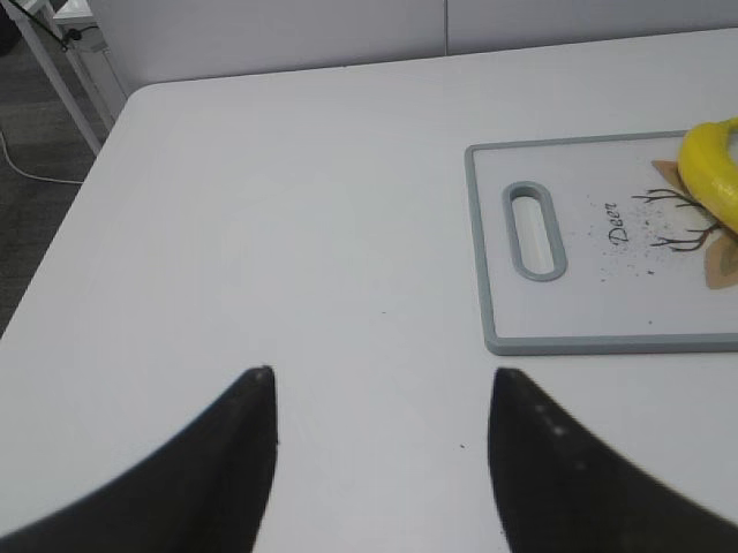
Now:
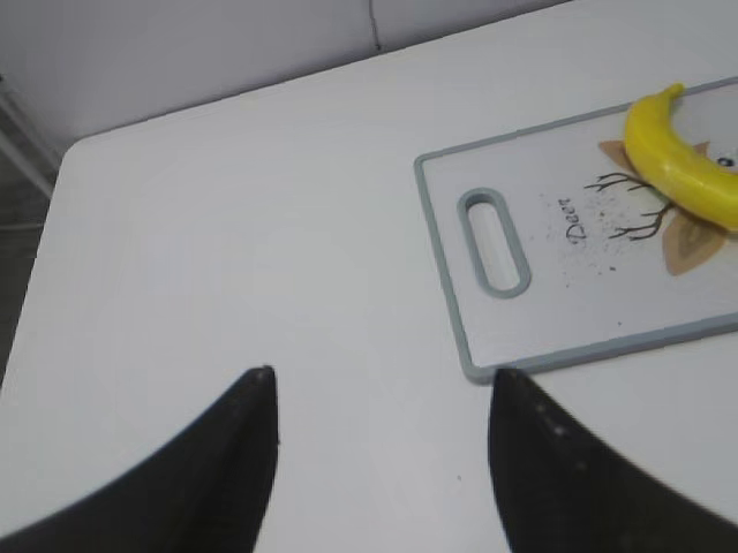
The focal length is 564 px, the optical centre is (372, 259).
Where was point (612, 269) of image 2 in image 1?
[651, 273]
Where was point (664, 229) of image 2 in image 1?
[708, 246]
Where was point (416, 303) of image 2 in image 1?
[447, 274]
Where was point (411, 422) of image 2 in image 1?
[424, 379]
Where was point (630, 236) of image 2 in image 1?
[672, 247]
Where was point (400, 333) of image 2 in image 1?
[427, 298]
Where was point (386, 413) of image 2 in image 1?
[401, 367]
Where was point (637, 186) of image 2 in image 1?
[685, 203]
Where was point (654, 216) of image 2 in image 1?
[699, 232]
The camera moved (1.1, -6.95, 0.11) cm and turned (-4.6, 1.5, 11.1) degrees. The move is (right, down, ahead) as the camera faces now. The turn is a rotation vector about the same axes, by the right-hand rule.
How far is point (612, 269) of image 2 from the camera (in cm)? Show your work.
Match in image 1: (651, 273)
Lens distortion: small
Corrected for the turn = (651, 273) rotated by (4.6, -1.5, -11.1) degrees = (627, 176)
Shift in y = 176 - 269 = -93 px
Pixels from centre = 176 - 259 = -83 px
Depth = (focal length * move down - pixels from centre * move ahead) / shift = (564 * (-6.95) - (-83) * 0.11) / (-93) = (-3919.8 - (-9.13)) / (-93) = -3910.67 / (-93) = 42.1 cm
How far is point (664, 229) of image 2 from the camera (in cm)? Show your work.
Match in image 1: (708, 246)
Lens distortion: small
Corrected for the turn = (708, 246) rotated by (4.6, -1.5, -11.1) degrees = (678, 138)
Shift in y = 138 - 229 = -91 px
Pixels from centre = 138 - 259 = -121 px
Depth = (focal length * move down - pixels from centre * move ahead) / shift = (564 * (-6.95) - (-121) * 0.11) / (-91) = (-3919.8 - (-13.31)) / (-91) = -3906.49 / (-91) = 42.9 cm
